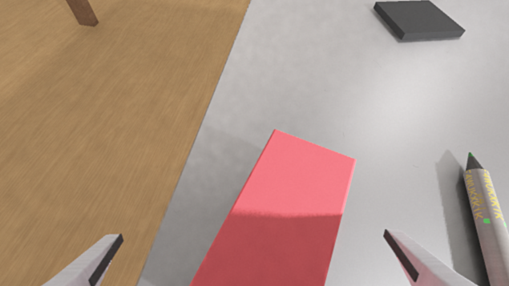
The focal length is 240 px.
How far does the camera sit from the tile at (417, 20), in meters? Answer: 0.294 meters.
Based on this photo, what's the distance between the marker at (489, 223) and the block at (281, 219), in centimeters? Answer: 13.3 centimeters.
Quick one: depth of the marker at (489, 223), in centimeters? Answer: 14.4 centimeters.
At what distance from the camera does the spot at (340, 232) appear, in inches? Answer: 5.9 inches.
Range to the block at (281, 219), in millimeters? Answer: 111 millimeters.
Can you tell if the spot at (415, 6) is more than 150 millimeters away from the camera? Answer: Yes.
